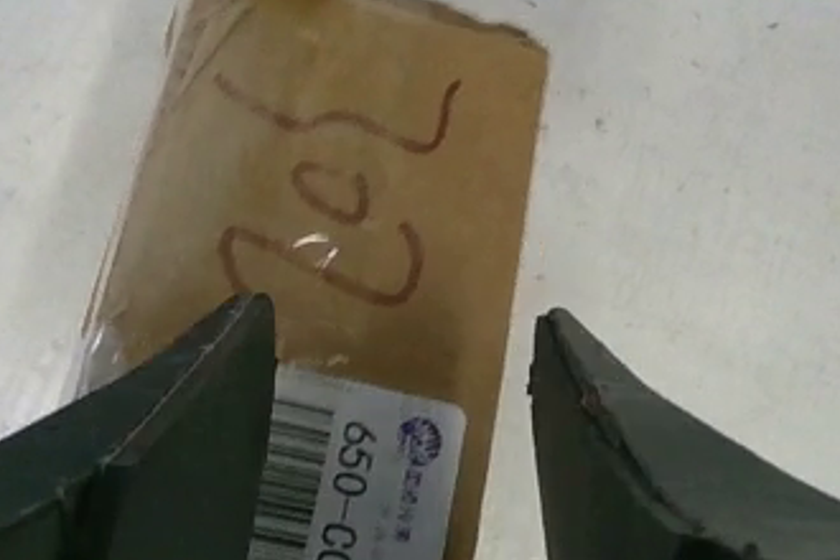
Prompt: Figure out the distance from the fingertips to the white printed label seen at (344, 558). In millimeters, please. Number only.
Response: 37

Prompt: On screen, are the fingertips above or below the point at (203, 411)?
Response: above

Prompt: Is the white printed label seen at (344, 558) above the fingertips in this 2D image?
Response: no

